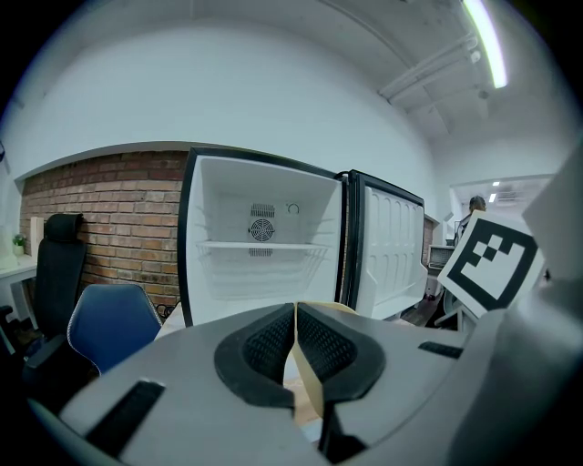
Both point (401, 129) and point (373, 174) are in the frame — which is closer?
point (373, 174)

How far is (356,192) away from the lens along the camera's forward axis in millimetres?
343

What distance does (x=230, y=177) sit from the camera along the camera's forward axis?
35.2 cm

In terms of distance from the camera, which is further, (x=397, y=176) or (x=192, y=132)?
(x=397, y=176)

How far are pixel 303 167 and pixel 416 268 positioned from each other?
0.58 meters

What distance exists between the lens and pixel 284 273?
21.86 inches

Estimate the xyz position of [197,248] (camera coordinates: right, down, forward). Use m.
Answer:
(-0.234, 0.036, 0.295)

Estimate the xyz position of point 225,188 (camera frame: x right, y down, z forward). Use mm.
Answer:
(-231, -156, 430)

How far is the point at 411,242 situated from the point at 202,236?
0.71 meters

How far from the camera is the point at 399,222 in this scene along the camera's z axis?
0.41 meters

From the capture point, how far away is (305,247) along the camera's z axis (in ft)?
1.31

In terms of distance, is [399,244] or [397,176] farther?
[397,176]

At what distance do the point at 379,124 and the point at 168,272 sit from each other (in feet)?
6.56

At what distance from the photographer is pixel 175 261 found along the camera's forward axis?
570mm

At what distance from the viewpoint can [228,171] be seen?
318 mm

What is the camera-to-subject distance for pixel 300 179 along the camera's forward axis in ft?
1.25

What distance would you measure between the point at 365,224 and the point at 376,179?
0.482 ft

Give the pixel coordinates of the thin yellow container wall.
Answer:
(315, 387)
